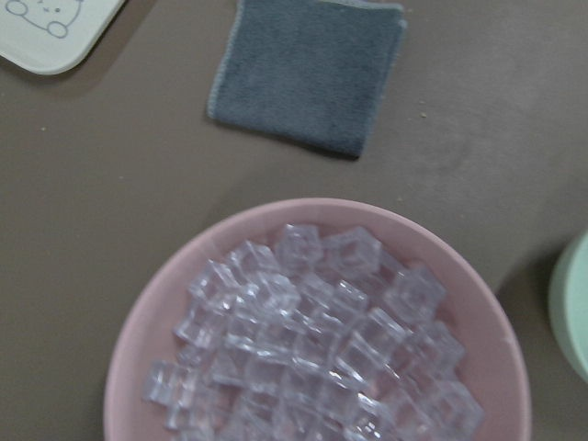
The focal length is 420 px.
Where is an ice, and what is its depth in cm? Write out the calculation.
Location: (299, 248)
Opposite edges: (299, 225), (299, 274)
Size in the image = 274 − 225 = 49 px
True size ≈ 3.0 cm
Distance from the camera = focal length × true size / size in the image = 420 × 3.0 / 49 = 25.7 cm
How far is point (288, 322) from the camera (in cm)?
25.1
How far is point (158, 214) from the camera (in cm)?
31.8
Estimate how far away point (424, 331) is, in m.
0.25
